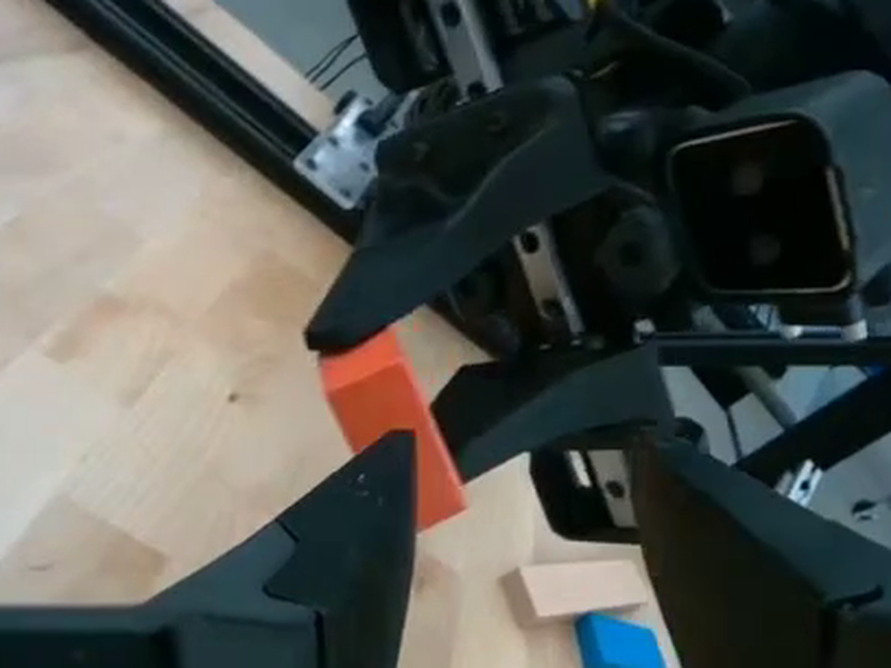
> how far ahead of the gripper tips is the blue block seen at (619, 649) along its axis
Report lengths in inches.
8.9 in
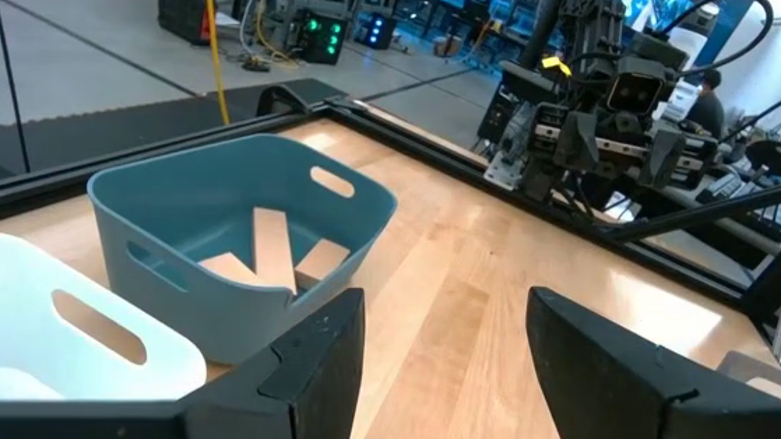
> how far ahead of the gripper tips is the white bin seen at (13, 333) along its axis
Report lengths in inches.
3.8 in
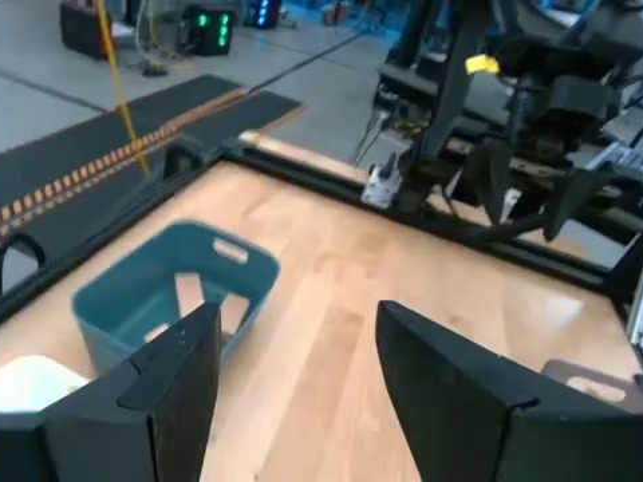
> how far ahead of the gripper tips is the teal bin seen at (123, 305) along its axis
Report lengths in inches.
12.9 in
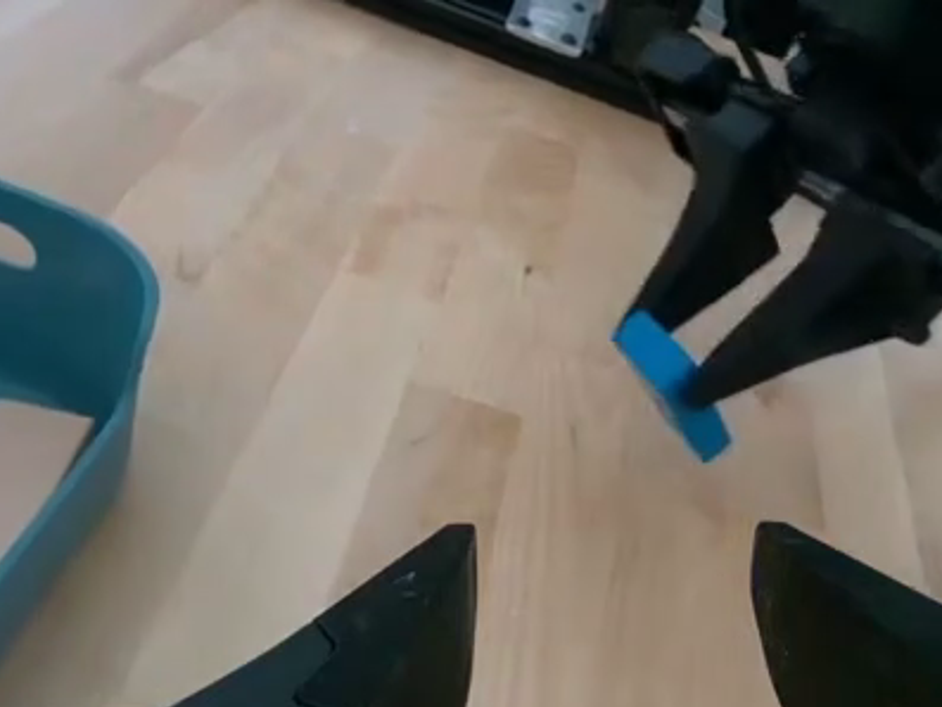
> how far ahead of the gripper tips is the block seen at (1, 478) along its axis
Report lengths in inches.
4.3 in
